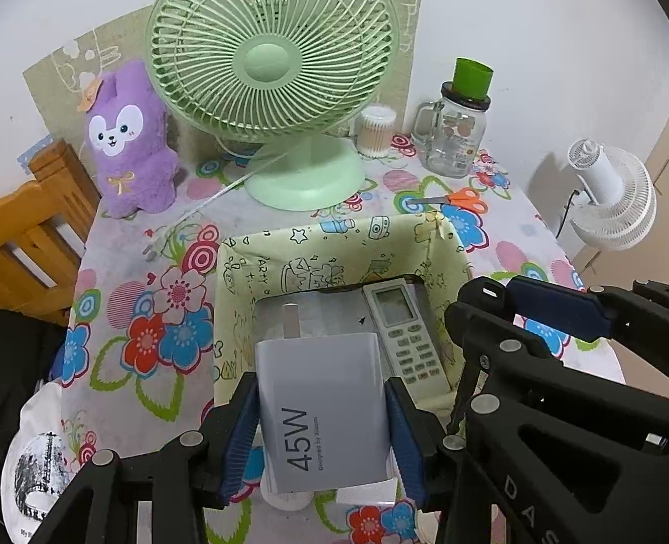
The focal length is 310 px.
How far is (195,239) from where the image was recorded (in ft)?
1.199

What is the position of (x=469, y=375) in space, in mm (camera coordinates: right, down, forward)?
(58, 43, 117)

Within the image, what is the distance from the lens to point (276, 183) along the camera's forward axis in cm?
39.8

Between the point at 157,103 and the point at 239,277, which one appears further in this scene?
the point at 157,103

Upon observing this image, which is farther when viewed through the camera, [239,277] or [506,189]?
[506,189]

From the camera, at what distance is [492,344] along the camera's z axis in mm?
93

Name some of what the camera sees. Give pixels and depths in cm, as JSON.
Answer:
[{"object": "white remote control", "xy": [405, 333], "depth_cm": 27.1}, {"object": "yellow cartoon-print box", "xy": [332, 252], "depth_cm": 26.5}]

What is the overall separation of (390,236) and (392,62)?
165 millimetres

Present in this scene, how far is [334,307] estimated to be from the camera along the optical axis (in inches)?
12.10

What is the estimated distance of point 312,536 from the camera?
0.189 meters

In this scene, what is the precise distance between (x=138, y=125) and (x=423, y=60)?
443mm

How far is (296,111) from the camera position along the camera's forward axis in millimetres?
248

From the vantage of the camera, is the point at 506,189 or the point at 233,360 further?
the point at 506,189

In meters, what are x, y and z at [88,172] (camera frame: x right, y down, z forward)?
(-0.421, -0.187, 0.388)

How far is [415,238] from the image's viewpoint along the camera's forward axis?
0.880ft

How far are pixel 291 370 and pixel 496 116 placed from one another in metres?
0.670

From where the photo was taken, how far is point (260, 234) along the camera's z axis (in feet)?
0.790

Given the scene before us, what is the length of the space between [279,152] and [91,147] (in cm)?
27.8
